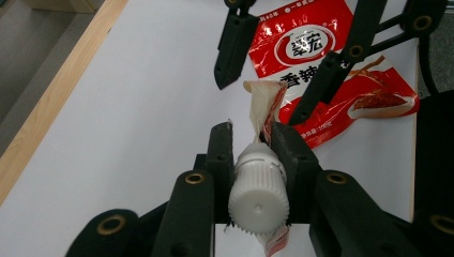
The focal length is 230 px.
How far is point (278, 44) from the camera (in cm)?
33.9
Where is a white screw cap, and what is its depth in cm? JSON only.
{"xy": [257, 200], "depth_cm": 7.3}
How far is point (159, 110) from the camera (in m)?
0.34
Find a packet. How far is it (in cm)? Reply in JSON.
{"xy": [303, 29], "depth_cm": 33.7}
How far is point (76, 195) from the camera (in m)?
0.31
